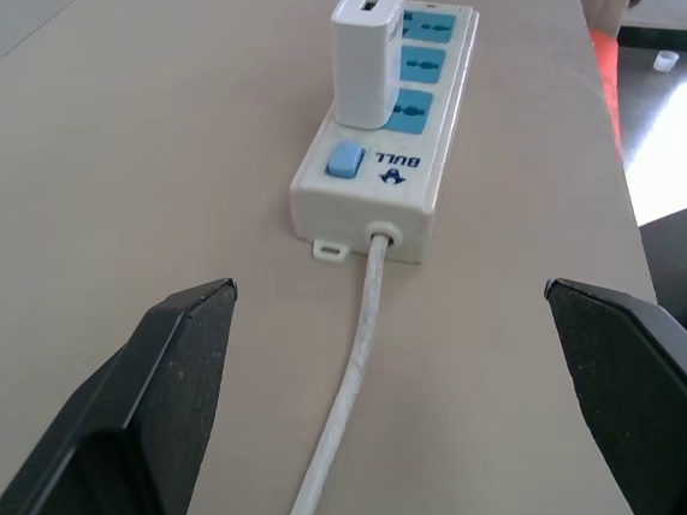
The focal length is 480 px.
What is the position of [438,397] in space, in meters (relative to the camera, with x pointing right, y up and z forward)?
(0.032, -0.047, 0.158)

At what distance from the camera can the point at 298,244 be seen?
20.4cm

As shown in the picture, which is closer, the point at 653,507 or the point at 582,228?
the point at 653,507

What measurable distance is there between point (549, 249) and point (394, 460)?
4.54 inches

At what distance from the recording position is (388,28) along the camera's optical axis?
0.555 feet

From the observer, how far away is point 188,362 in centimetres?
7.4

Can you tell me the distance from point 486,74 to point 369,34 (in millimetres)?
145

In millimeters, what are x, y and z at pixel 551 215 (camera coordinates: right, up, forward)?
(96, 19, 217)

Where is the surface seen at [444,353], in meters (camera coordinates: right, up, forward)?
(0.036, -0.035, 0.171)

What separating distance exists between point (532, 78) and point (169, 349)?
0.938ft

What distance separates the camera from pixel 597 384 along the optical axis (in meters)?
0.082

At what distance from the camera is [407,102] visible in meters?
0.210

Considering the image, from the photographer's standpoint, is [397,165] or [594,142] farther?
[594,142]

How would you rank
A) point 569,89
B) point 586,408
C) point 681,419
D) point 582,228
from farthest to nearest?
point 569,89
point 582,228
point 586,408
point 681,419

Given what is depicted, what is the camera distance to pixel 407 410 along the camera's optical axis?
0.155 meters

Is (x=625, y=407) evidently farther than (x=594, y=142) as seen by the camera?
No

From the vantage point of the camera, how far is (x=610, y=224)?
0.702ft

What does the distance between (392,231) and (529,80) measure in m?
0.168

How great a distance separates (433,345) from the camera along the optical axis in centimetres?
17.3

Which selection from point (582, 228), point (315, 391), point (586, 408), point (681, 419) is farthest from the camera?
point (582, 228)

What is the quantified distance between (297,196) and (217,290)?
99 millimetres

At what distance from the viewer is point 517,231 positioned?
211 millimetres
